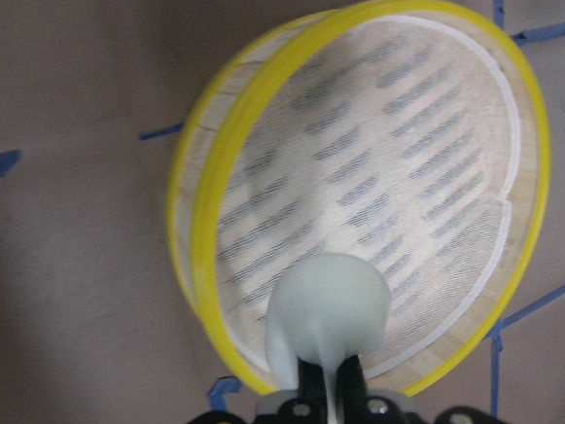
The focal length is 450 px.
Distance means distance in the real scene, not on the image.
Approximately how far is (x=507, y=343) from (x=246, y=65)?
348mm

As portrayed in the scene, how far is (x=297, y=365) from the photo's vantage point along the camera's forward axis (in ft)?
0.48

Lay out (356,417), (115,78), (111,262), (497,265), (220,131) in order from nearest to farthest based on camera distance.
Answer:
1. (356,417)
2. (220,131)
3. (115,78)
4. (111,262)
5. (497,265)

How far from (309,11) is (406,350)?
217mm

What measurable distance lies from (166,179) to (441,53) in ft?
0.53

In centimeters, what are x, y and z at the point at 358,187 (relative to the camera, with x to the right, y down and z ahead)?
(4.4, -1.4, 26.1)

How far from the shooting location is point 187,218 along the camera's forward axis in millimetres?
205

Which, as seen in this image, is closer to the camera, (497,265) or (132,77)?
(132,77)

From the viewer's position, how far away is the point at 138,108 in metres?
0.22

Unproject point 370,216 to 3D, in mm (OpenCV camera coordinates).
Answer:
(52, 3, 269)

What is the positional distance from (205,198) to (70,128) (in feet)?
0.26

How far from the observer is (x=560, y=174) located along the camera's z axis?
1.235 feet

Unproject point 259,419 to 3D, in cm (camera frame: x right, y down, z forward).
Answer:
(-0.6, 5.3, 11.5)

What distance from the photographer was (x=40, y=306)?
0.22 metres

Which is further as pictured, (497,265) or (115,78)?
(497,265)

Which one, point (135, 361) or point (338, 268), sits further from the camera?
point (135, 361)

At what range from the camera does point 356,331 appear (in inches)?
5.53

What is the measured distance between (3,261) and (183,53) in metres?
0.13

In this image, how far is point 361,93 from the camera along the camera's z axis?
0.24 m

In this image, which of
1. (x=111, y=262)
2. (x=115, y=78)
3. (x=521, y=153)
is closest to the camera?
(x=115, y=78)

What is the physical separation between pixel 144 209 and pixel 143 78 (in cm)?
6.4

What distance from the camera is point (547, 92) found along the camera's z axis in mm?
343

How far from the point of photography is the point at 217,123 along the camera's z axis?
193mm
